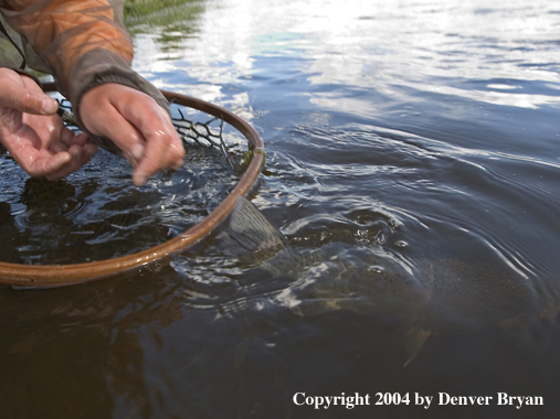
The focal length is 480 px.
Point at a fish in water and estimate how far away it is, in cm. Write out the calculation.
Pixel: (388, 282)
Edge pixels: (229, 234), (536, 313)
Size in pixels = sqrt((536 - 229)**2 + (313 - 234)**2) = 317 px
Real size ~ 42.0 cm
Depth = focal length * real size / size in pixels = 480 * 42.0 / 317 = 63.6 cm
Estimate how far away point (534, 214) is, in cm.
78.3
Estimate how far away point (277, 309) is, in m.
0.611
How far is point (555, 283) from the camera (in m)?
0.636
